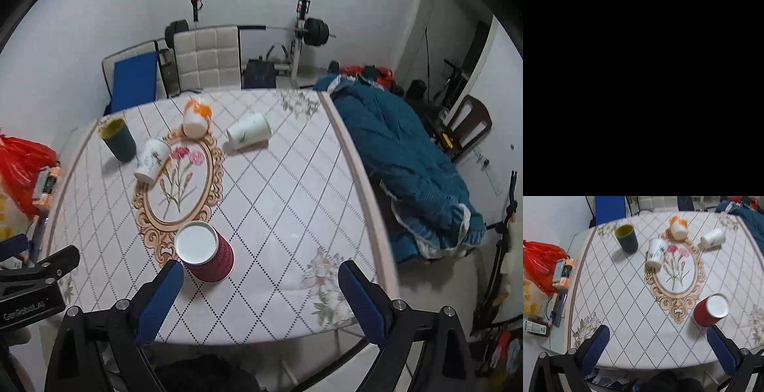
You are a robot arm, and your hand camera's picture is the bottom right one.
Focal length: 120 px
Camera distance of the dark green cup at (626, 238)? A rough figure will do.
approx. 38 centimetres
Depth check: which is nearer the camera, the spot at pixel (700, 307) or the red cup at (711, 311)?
the red cup at (711, 311)
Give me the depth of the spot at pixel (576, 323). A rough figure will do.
approx. 42 centimetres
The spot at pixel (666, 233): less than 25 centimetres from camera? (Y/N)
N
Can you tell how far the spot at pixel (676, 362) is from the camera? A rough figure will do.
approx. 30 centimetres
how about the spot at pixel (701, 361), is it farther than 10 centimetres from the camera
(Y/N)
Y
